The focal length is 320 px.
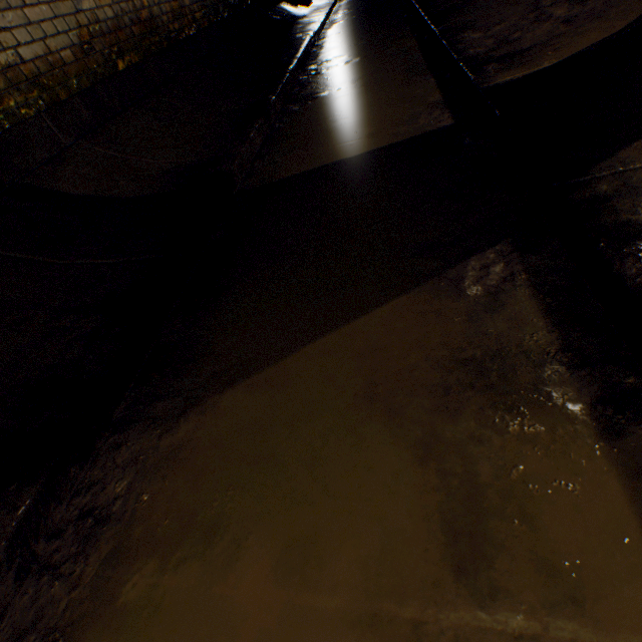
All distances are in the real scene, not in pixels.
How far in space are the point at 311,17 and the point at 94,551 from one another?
393 inches

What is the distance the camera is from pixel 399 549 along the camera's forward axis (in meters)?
0.72

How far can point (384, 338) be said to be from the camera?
1103mm

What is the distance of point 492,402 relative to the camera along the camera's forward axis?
87cm

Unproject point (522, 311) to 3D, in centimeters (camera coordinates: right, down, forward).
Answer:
(64, -3, 103)

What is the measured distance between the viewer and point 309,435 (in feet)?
3.10

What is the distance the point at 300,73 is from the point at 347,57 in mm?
649

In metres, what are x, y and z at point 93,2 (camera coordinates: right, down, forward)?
(-2.15, -3.01, 3.04)

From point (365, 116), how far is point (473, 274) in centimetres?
203

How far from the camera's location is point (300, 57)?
4504 mm

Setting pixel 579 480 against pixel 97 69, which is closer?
pixel 579 480

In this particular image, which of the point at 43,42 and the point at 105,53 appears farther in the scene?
the point at 105,53

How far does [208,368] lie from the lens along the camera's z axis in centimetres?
123

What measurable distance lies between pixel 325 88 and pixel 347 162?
2.01 metres

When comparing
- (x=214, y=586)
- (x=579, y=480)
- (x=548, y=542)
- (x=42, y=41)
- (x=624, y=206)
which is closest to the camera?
(x=548, y=542)

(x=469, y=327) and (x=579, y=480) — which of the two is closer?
(x=579, y=480)

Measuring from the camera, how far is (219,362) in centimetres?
124

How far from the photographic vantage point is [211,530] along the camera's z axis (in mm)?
848

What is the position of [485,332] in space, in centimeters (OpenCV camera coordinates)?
(52, 4, 101)

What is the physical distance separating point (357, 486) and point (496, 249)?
3.28 feet

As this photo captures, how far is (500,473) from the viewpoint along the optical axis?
76 centimetres

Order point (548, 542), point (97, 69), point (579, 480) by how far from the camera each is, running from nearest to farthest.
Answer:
point (548, 542) < point (579, 480) < point (97, 69)

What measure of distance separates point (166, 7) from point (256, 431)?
5.59 m
